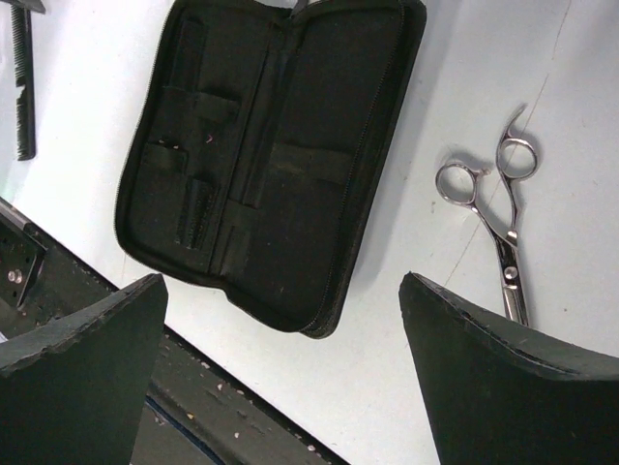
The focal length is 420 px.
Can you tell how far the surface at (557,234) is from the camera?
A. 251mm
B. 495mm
A.
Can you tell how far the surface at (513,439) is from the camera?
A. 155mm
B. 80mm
B.
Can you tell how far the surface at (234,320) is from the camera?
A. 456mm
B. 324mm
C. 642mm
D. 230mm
B.
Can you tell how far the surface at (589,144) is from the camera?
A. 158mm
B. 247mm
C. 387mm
B.
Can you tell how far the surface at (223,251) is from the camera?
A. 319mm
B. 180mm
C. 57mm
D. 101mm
A.
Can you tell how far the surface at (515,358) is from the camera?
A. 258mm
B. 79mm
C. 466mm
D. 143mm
B.
